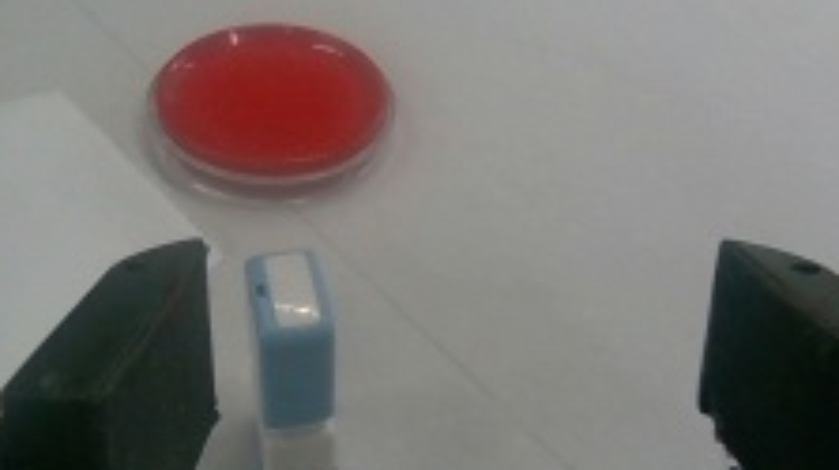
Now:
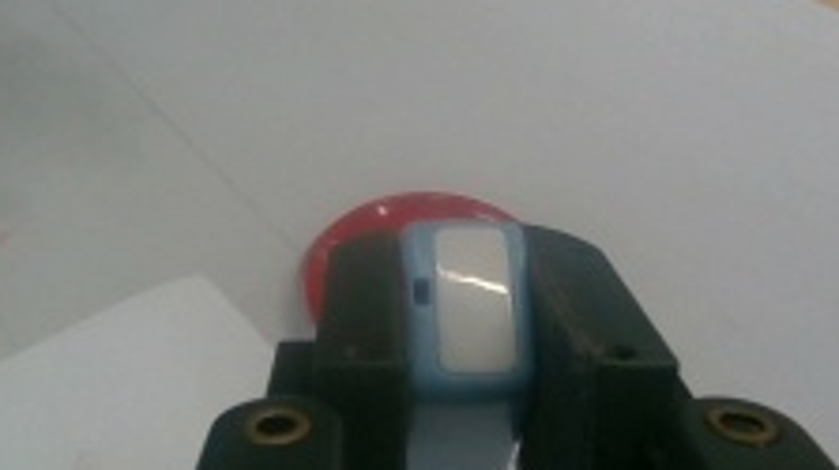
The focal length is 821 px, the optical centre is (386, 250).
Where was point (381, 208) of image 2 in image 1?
[234, 37]
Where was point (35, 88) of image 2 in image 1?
out of view
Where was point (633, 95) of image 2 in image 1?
out of view
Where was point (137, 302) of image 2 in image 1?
out of view
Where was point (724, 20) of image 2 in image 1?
out of view
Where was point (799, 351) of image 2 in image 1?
[603, 176]
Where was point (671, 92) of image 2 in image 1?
out of view
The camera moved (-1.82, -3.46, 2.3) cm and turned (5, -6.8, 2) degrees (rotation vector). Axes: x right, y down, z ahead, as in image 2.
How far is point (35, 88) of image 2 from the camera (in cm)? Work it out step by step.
In image 1: out of view, so can't triangulate
Estimated depth: about 35.6 cm
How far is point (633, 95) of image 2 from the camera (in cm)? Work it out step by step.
In image 1: out of view, so can't triangulate
Estimated depth: about 34.5 cm
